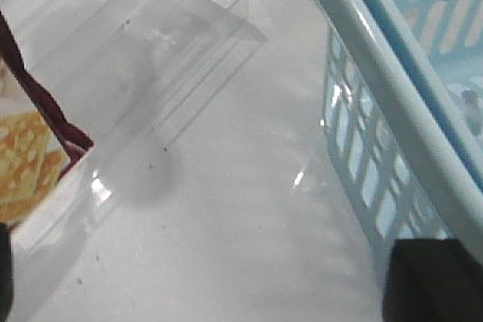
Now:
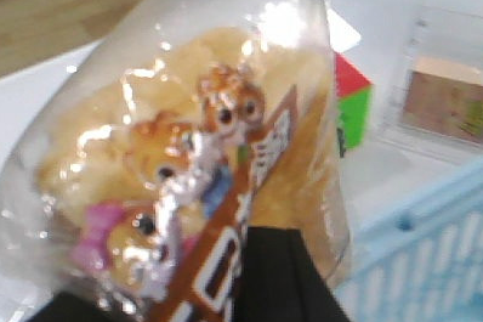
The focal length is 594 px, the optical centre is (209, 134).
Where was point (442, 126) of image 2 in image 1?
out of view
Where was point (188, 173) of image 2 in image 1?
out of view
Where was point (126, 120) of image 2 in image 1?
out of view
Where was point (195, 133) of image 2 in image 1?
out of view
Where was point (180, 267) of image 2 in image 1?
out of view
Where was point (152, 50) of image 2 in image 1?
out of view
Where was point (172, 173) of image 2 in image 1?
out of view
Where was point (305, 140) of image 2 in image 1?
out of view
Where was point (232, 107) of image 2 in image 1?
out of view
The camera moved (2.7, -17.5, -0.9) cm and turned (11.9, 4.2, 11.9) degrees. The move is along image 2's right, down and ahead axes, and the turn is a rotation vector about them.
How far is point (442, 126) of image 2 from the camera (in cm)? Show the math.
In image 1: out of view, so can't triangulate
Depth ≈ 61.3 cm
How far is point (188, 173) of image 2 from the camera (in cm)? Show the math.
In image 1: out of view, so can't triangulate
Depth ≈ 8.8 cm
